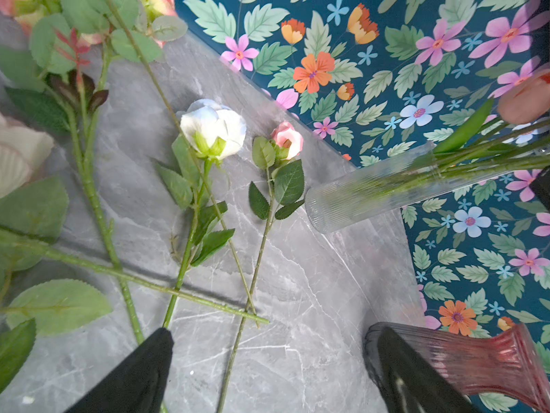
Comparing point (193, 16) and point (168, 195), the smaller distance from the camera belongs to point (168, 195).
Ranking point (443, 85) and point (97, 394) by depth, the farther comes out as point (443, 85).
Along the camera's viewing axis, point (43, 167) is 180 millimetres out.
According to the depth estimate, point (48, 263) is 171 millimetres from the camera.
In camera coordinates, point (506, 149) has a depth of 235 millimetres.
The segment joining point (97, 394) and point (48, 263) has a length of 160 millimetres.
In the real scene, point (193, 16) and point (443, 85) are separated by 461 millimetres, point to point.
